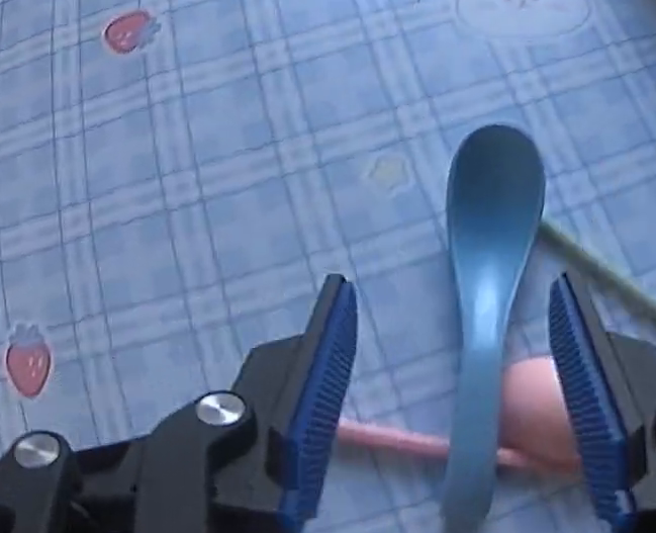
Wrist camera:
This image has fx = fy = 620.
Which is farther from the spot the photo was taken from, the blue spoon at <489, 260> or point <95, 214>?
point <95, 214>
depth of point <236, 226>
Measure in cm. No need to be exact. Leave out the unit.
25
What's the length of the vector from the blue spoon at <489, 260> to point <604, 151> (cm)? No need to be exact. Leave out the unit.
8
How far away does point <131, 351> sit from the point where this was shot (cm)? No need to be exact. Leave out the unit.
24
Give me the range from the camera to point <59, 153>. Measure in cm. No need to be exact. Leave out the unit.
27
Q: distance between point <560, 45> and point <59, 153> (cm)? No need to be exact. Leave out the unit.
24
